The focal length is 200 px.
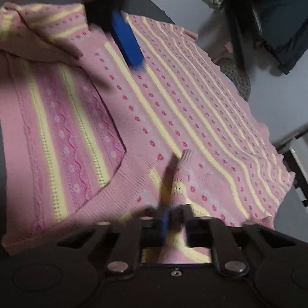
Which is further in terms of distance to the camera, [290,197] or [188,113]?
[290,197]

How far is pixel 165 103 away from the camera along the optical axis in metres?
0.262

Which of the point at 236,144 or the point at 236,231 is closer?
the point at 236,231

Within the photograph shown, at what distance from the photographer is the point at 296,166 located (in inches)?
36.40

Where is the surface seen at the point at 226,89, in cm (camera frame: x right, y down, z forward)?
(16.0, -14.8, 42.2)

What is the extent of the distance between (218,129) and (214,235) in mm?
255

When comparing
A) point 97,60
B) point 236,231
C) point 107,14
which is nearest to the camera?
point 236,231

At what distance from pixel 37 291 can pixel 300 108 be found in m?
1.645

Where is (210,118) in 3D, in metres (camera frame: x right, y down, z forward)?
(0.090, -0.058, 0.313)

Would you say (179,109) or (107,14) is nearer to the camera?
(107,14)

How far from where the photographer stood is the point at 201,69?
1.331 ft

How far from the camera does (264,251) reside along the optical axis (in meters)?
0.057

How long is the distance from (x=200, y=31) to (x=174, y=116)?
1.370 metres

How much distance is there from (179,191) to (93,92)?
0.135 metres

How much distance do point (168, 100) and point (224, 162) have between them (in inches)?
4.46

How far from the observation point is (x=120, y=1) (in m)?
0.109

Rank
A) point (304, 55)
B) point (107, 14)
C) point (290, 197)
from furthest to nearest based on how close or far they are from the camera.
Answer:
point (304, 55) → point (290, 197) → point (107, 14)

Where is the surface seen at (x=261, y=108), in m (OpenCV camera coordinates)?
(0.837, -0.372, 1.396)

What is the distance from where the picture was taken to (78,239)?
7.6 cm

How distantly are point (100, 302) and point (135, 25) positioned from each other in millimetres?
439

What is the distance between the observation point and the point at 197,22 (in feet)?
3.801

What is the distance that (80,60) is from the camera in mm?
211

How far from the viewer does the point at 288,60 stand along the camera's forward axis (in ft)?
3.406
